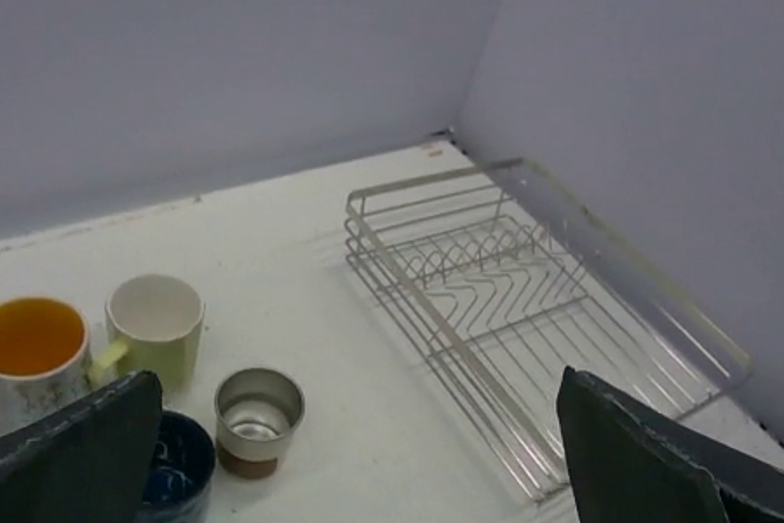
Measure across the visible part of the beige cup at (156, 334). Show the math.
True span ≈ 7.8 cm
Endpoints: (106, 325), (199, 342)
Span in pixels = √((199 - 106)² + (342 - 325)²) = 95 px
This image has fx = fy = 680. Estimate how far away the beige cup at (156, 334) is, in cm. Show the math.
Depth = focal length × true span / span in pixels = 680 × 7.8 / 95 = 55.8 cm
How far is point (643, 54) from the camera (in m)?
0.859
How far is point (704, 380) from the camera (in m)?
0.870
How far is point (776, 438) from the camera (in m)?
0.870
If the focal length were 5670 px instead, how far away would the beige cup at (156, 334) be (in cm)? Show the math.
Depth = focal length × true span / span in pixels = 5670 × 7.8 / 95 = 465.5 cm
